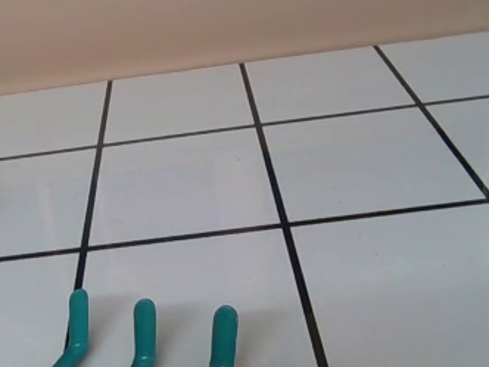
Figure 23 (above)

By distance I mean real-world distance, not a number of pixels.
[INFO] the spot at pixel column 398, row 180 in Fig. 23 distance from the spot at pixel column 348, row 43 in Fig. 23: 20.8 cm
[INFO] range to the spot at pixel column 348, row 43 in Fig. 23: 48.7 cm
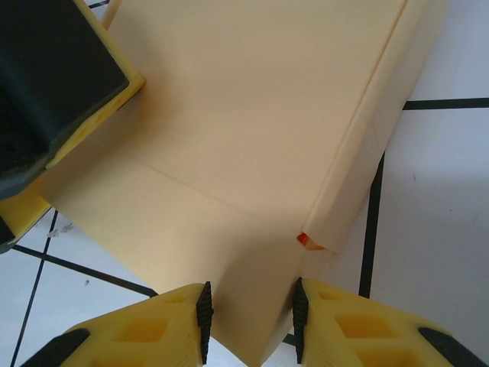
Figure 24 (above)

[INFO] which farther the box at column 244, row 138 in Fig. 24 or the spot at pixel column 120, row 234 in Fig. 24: the spot at pixel column 120, row 234 in Fig. 24
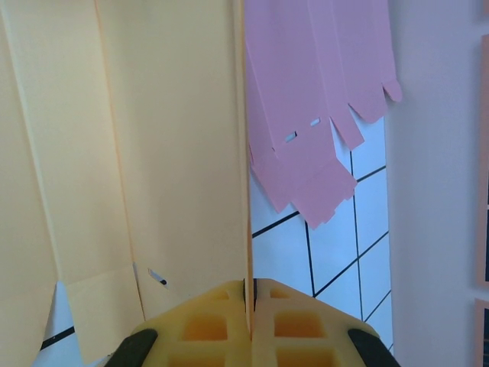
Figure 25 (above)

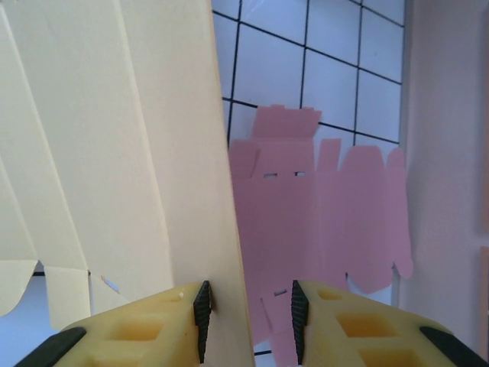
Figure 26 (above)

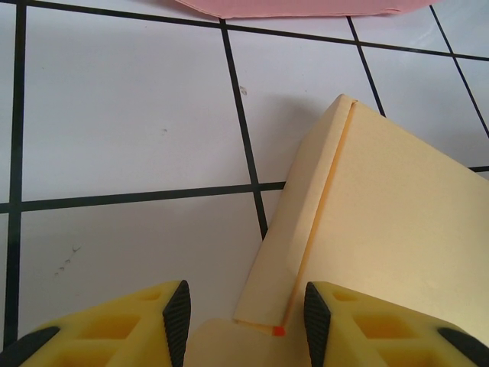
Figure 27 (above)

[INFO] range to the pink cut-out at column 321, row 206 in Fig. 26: 41.0 cm
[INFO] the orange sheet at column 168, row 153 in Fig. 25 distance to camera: 14.2 cm
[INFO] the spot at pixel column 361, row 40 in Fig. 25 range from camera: 35.3 cm
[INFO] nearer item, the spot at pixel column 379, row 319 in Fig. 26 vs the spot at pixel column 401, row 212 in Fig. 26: the spot at pixel column 379, row 319 in Fig. 26
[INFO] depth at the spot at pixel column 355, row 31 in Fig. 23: 48.0 cm
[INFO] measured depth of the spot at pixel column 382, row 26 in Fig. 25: 38.7 cm
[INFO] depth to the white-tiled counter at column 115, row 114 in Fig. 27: 13.8 cm
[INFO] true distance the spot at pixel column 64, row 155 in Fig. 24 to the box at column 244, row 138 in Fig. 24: 6.1 cm
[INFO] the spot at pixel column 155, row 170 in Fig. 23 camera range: 33.5 cm
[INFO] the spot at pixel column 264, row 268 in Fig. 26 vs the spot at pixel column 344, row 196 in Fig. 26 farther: the spot at pixel column 344, row 196 in Fig. 26
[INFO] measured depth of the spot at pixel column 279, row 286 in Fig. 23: 25.2 cm
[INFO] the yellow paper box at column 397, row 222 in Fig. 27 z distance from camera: 12.2 cm
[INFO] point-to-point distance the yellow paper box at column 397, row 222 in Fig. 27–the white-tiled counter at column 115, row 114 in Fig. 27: 13.1 cm
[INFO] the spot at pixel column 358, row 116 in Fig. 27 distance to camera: 13.2 cm
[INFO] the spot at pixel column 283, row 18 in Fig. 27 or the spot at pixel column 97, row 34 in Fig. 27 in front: the spot at pixel column 97, row 34 in Fig. 27
